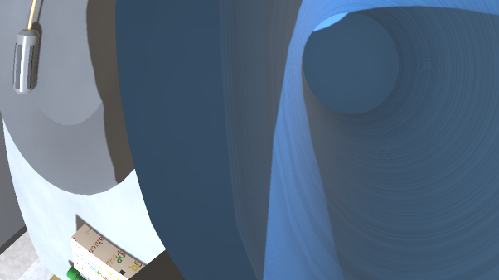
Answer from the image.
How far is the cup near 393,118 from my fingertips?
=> 0.098 metres
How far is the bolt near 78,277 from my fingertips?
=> 0.253 metres
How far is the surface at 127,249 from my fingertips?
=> 0.119 metres
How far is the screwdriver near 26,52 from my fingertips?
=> 0.182 metres
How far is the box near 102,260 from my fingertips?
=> 0.131 metres
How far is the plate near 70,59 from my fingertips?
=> 0.146 metres
